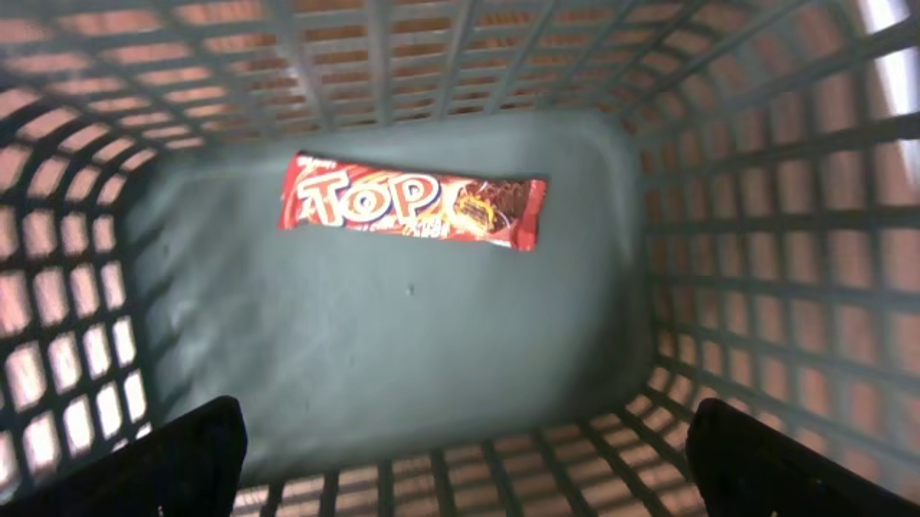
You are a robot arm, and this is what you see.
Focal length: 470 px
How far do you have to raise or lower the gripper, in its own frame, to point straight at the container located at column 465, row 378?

It's 6.0 inches down in the gripper's frame.

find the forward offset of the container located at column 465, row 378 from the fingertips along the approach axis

About 7.6 inches along the axis.

